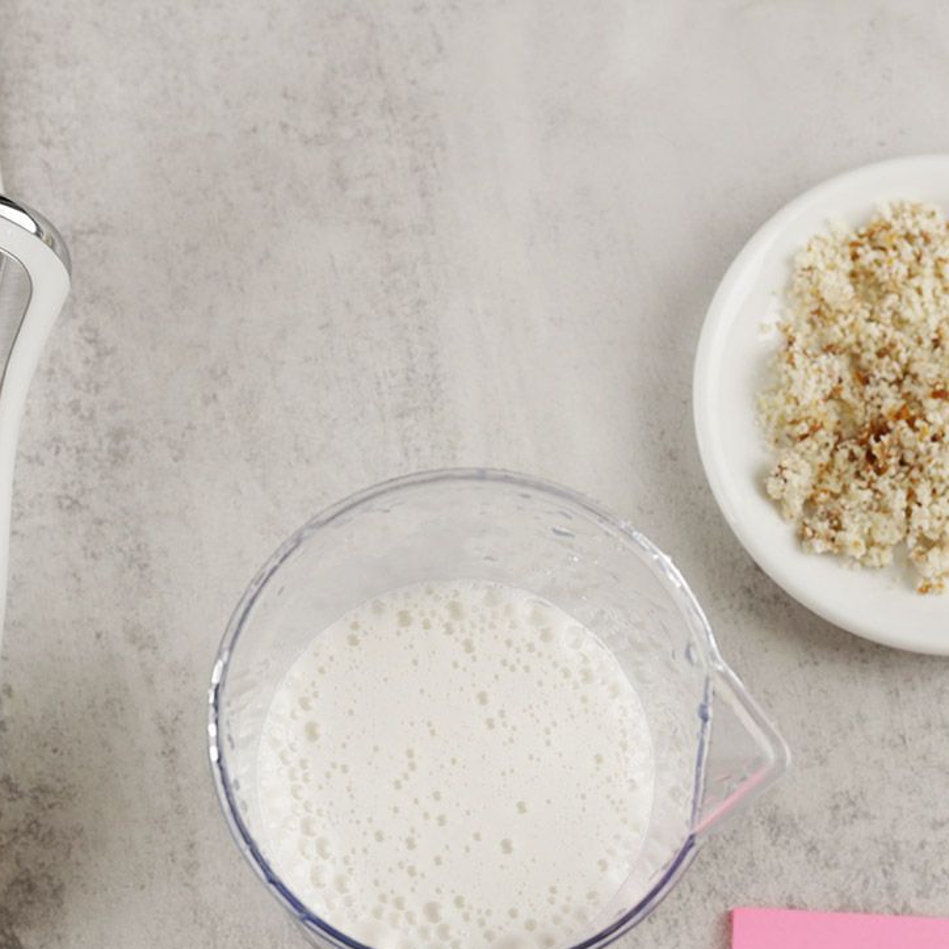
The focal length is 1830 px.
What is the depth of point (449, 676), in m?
0.423
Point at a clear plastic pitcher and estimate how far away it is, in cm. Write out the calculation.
Pixel: (540, 566)
Edges: (236, 605), (788, 758)
Size in pixels = √((788 - 236)² + (758 - 605)²) = 573 px
True size ≈ 13.4 cm
Distance = focal length × true size / size in pixels = 1830 × 13.4 / 573 = 42.8 cm
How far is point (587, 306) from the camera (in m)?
0.486
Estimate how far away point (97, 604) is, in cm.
47.5
